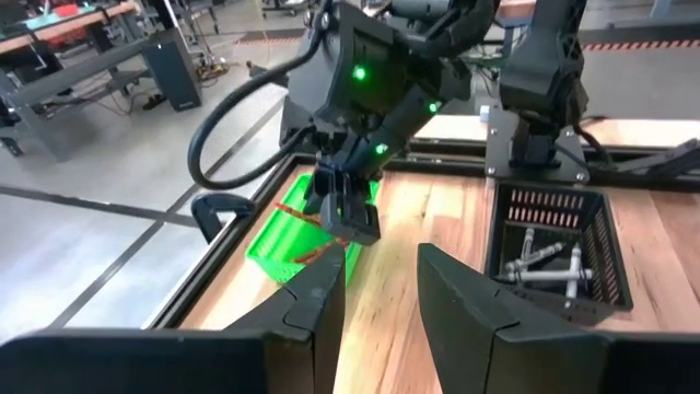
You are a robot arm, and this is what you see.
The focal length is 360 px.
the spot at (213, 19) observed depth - 17 feet
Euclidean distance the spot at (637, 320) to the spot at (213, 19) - 20 feet
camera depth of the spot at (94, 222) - 7 feet
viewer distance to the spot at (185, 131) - 9 feet
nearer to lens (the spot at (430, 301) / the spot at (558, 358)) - the spot at (558, 358)
